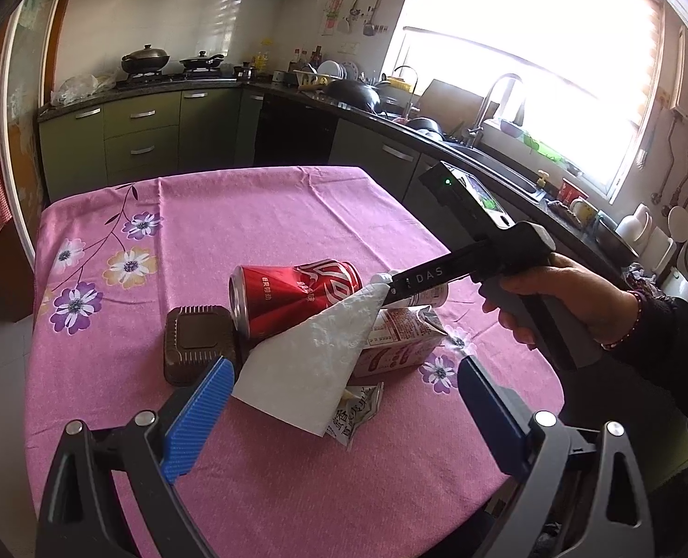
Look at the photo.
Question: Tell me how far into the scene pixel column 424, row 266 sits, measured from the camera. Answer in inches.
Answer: 8.7 in.

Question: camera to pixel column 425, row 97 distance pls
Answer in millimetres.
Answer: 1241 mm.

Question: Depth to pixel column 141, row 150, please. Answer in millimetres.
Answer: 1208 mm.

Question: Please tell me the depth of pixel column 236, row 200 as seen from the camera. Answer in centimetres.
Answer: 41.9 cm.

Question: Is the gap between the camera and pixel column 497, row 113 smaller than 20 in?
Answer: No.

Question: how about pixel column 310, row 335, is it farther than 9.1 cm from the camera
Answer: Yes.

